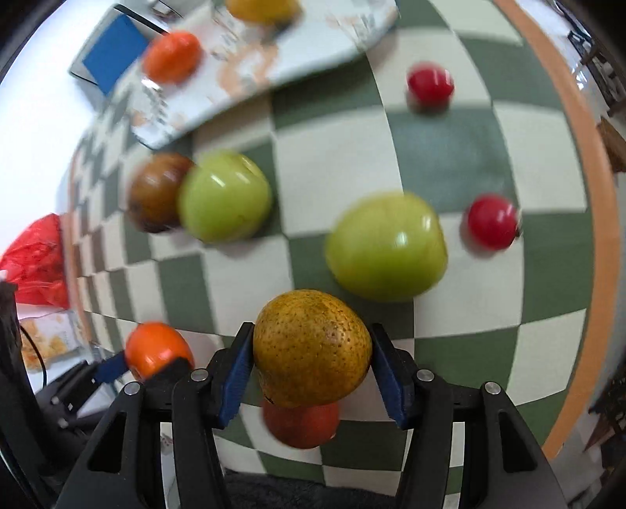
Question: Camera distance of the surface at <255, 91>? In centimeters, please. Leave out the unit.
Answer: 13.0

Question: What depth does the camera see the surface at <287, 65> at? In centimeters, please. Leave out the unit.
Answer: 13.0

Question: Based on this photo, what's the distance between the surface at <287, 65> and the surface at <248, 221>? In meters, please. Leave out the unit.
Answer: 0.121

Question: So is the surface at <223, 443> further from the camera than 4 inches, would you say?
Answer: Yes

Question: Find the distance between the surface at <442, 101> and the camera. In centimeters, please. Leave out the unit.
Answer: 10.2

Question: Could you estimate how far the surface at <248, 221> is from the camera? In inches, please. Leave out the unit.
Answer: 5.3

